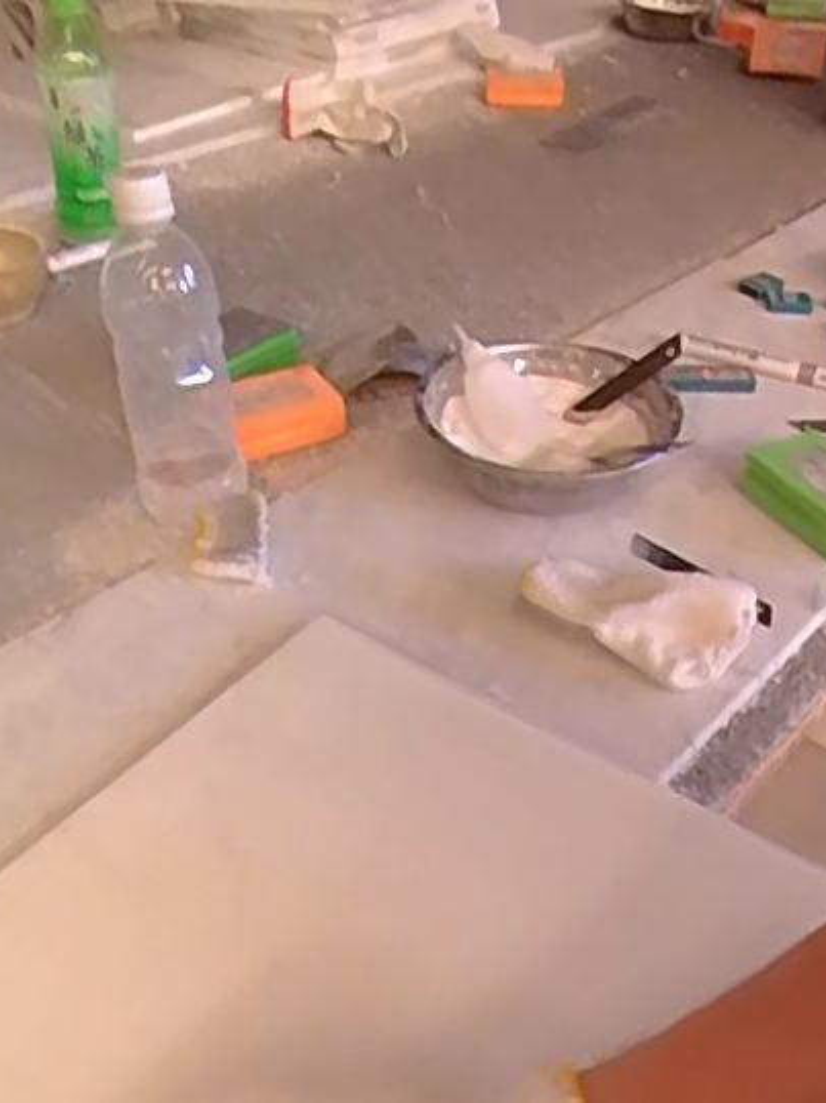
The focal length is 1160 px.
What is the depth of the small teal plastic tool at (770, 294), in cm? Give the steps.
Opposite edges: (743, 277), (809, 314)
True size across the line of sight ≈ 6.3 cm
Size in pixels = sqrt((809 - 743)^2 + (314 - 277)^2) = 76 px
Distance from the camera = focal length * true size / size in pixels = 1160 * 6.3 / 76 = 96.2 cm
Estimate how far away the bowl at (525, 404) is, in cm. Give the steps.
Opposite edges: (420, 391), (680, 426)
True size across the line of sight ≈ 16.7 cm
Size in pixels = sqrt((680 - 420)^2 + (426 - 391)^2) = 262 px
Distance from the camera = focal length * true size / size in pixels = 1160 * 16.7 / 262 = 73.9 cm
